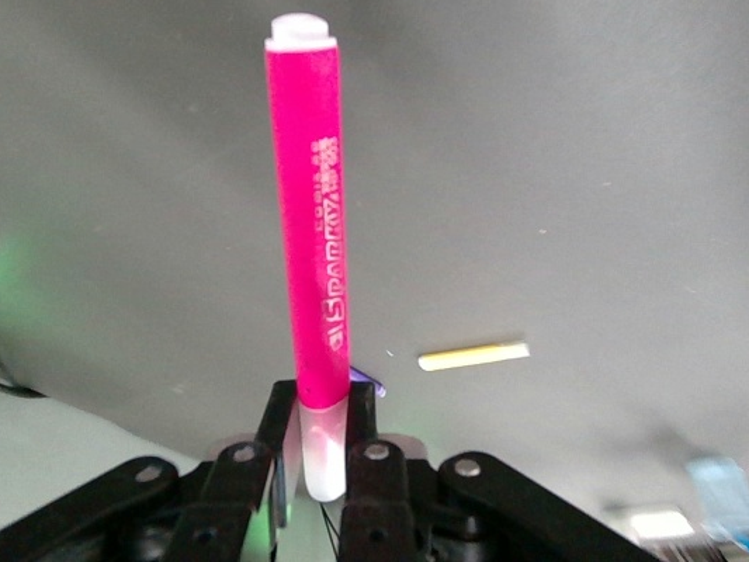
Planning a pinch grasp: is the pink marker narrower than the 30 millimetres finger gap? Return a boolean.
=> True
